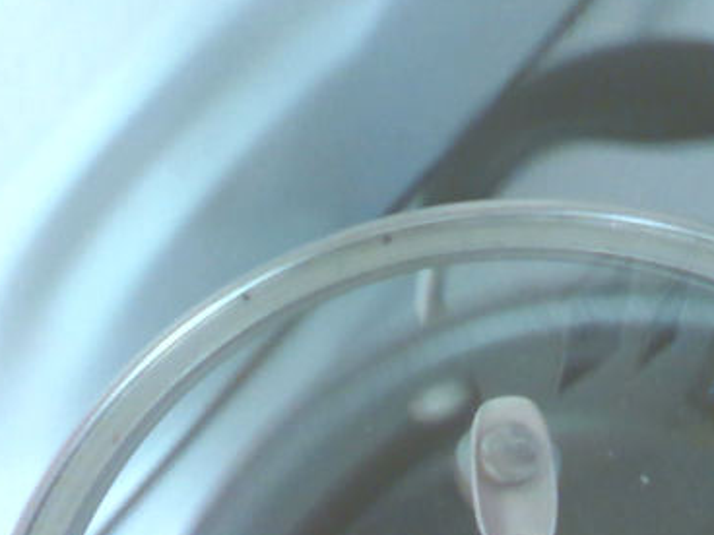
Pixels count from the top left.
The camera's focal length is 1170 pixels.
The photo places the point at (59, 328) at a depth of 25 centimetres.
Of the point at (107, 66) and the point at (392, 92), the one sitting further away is the point at (392, 92).
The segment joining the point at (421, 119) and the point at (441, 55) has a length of 2 centimetres.
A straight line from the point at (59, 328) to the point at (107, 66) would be 6 centimetres long.
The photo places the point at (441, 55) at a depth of 29 centimetres.
